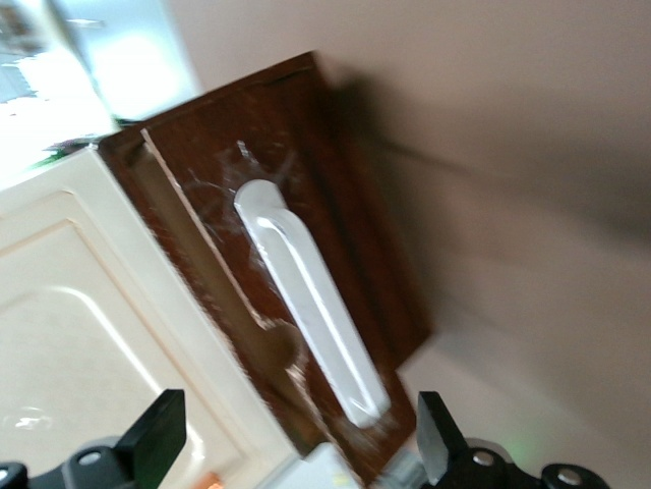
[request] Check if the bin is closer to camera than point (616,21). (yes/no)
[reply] I don't see any bin in this image.
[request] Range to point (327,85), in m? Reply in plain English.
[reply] Maybe 0.385 m.
